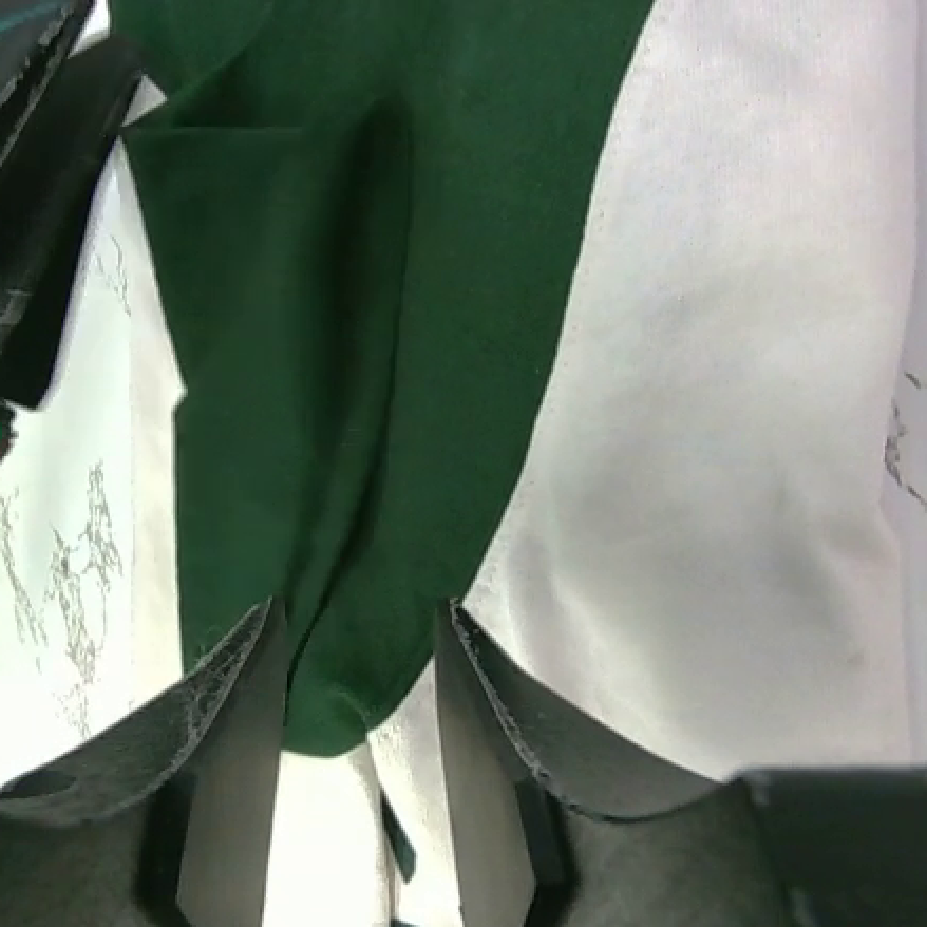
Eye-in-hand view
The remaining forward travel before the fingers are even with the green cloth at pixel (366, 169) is 12 centimeters.
